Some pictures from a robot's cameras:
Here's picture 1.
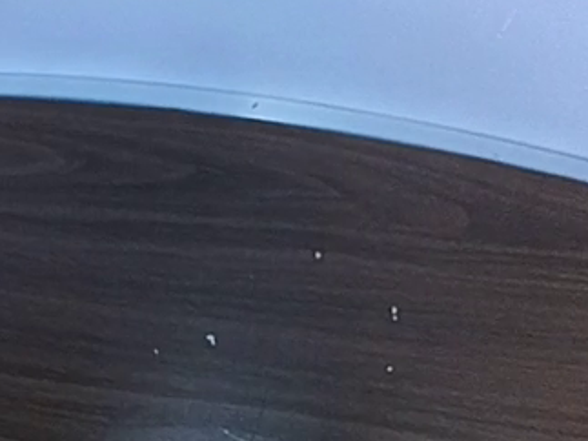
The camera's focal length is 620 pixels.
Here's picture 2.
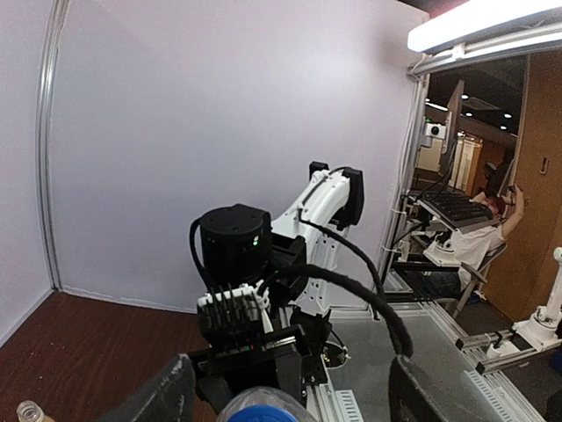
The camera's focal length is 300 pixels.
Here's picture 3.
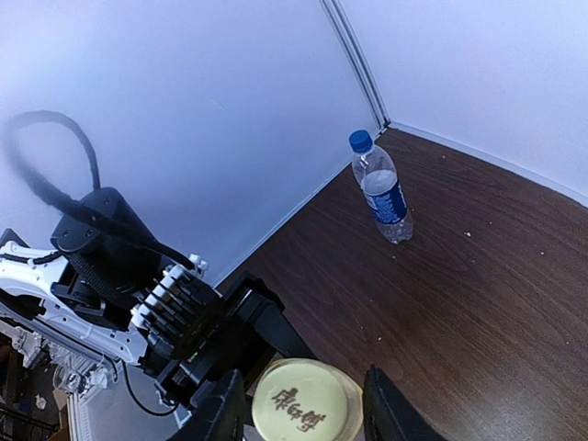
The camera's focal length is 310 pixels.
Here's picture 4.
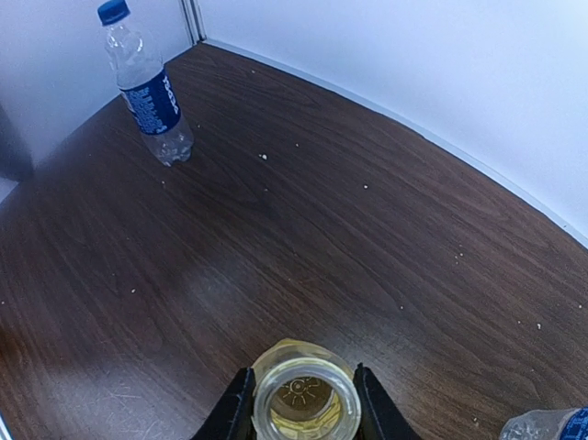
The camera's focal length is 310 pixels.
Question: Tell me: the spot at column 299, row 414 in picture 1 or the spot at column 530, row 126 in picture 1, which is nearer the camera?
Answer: Closer: the spot at column 299, row 414 in picture 1

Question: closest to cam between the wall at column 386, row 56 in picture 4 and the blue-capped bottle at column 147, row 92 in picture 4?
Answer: The blue-capped bottle is closer.

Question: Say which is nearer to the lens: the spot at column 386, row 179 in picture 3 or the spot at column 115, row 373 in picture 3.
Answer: The spot at column 386, row 179 in picture 3 is nearer the lens.

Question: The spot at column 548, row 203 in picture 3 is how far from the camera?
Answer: It's roughly 17.2 inches from the lens.

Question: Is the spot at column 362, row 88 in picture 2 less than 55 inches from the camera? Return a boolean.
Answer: true

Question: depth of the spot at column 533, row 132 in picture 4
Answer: 12.5 inches, roughly.

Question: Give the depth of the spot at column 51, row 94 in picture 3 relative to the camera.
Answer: 15.8 inches, roughly.

